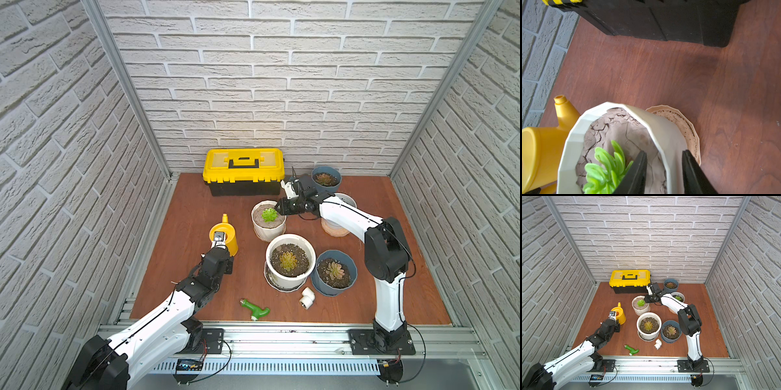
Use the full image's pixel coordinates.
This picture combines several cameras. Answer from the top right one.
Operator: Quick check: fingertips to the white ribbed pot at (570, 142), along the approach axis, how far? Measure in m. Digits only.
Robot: 0.028
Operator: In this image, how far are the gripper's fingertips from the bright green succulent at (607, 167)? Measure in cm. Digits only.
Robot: 5.6
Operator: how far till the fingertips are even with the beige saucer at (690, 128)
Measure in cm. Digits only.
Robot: 8.7
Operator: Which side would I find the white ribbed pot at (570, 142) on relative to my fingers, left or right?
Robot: left
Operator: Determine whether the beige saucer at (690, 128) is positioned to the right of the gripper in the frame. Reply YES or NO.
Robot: YES
